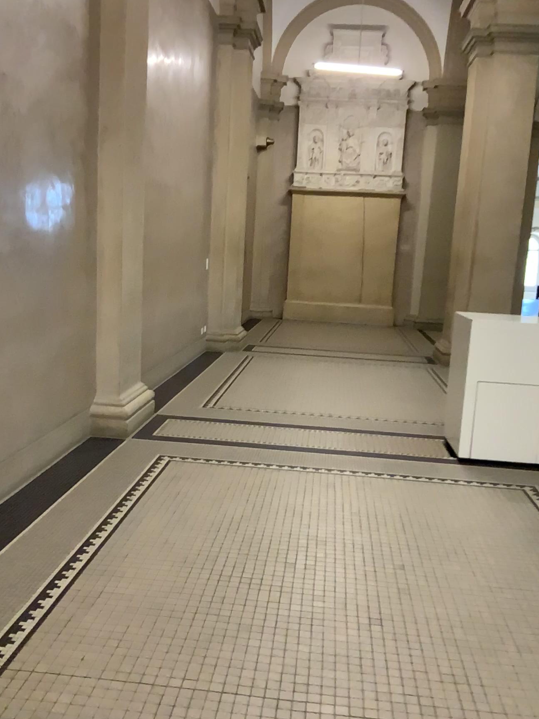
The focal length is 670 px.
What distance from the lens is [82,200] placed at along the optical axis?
4381mm

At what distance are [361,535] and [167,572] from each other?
102 cm

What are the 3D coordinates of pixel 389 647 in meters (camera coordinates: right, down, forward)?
(0.43, 1.03, 2.39)

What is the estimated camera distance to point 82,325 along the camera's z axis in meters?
4.56

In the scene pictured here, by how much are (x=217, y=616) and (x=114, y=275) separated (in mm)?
2933

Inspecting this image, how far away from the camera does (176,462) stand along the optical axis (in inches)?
168

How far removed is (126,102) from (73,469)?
8.38ft

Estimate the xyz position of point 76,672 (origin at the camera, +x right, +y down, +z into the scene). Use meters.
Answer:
(-0.62, 1.01, 2.17)

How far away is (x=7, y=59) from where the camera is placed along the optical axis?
3.23 m

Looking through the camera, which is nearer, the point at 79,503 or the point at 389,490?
the point at 79,503

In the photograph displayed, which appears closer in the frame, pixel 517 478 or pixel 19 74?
pixel 19 74

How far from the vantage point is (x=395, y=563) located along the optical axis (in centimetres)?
304

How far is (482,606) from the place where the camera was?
2.69m

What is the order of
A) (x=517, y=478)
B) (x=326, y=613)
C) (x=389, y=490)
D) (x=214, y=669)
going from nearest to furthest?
1. (x=214, y=669)
2. (x=326, y=613)
3. (x=389, y=490)
4. (x=517, y=478)

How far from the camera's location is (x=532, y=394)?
14.9 feet

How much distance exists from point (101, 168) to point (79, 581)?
9.57 feet

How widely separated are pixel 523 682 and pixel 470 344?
267 cm

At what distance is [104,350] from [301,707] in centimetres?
327

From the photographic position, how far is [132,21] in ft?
15.1

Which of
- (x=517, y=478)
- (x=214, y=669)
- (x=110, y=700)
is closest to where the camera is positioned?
(x=110, y=700)

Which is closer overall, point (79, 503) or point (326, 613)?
point (326, 613)

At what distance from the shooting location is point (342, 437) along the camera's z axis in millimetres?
4868

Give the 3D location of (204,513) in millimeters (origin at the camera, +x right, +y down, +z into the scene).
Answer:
(-339, 803, 3507)
